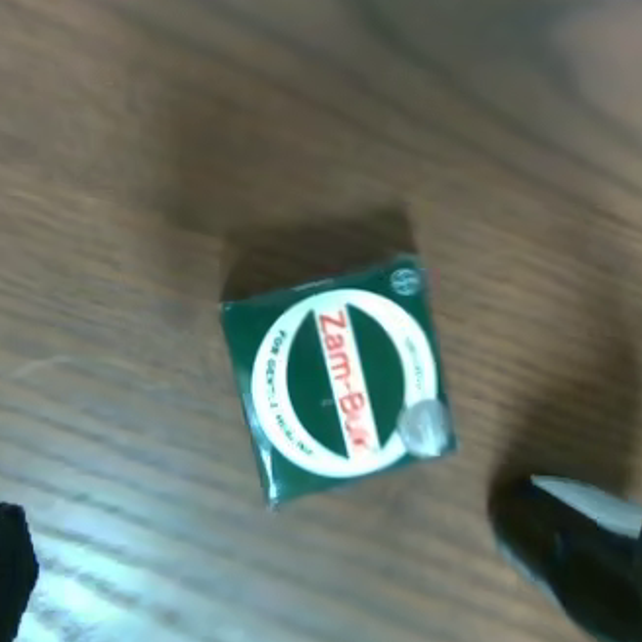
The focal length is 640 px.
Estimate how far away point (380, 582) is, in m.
0.22
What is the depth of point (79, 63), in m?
0.21
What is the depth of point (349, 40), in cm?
21.7
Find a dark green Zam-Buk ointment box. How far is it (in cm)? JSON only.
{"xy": [329, 337], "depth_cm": 19.0}
